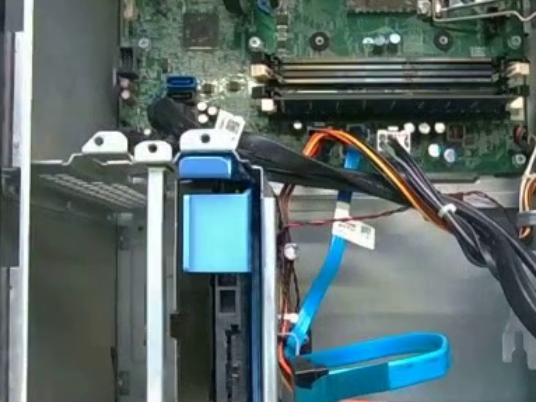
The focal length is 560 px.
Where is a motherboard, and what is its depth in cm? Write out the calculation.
Pixel: (279, 13)
Opposite edges: (122, 38), (525, 38)
Size in the image = 525 - 122 = 403 px
Actual size: about 24.2 cm
Distance from the camera = focal length * actual size / size in the image = 560 * 24.2 / 403 = 33.6 cm
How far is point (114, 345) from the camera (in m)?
0.33
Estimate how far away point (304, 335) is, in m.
0.27
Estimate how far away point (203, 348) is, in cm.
18.9
